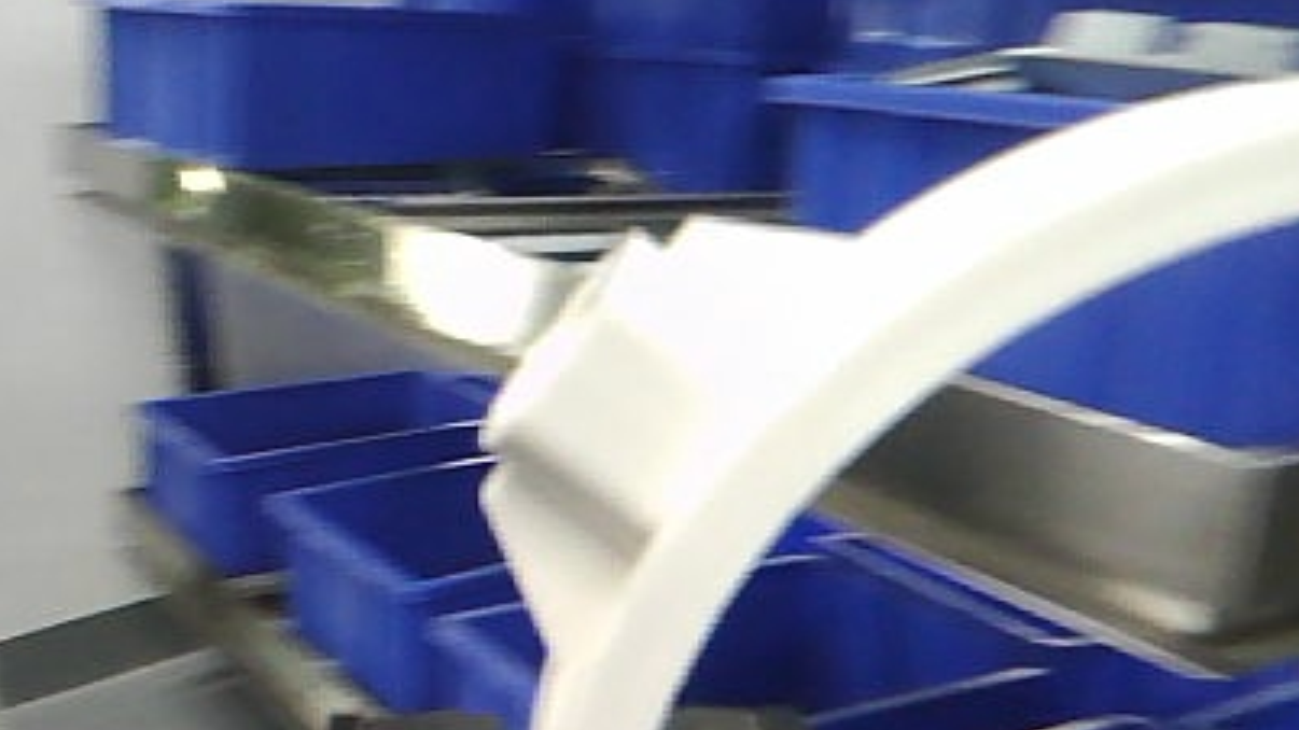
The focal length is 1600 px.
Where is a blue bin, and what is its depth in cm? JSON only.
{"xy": [247, 85], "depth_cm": 170.3}
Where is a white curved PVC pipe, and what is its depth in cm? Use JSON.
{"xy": [1109, 198], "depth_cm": 9.4}
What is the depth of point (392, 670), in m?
1.713
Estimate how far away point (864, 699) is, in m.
1.708
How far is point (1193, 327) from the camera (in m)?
0.799
